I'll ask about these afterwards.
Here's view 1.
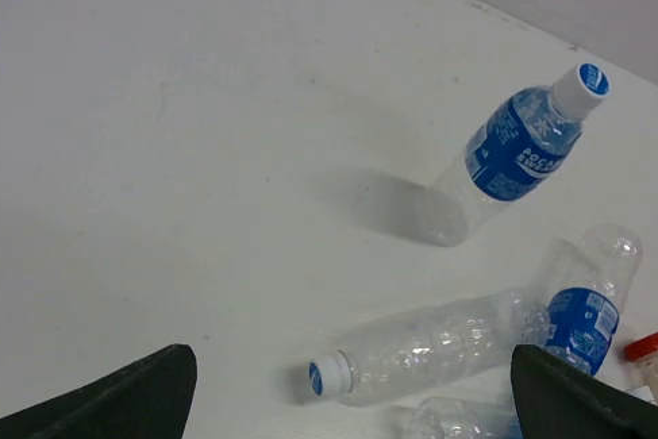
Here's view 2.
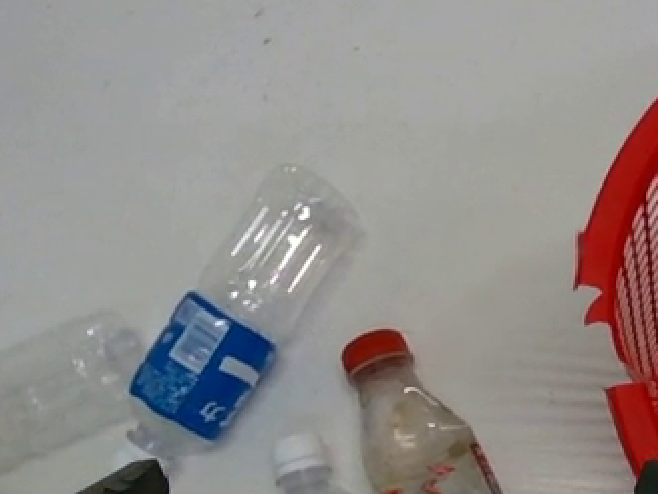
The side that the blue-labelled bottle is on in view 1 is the right.
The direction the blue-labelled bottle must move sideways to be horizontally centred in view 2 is right.
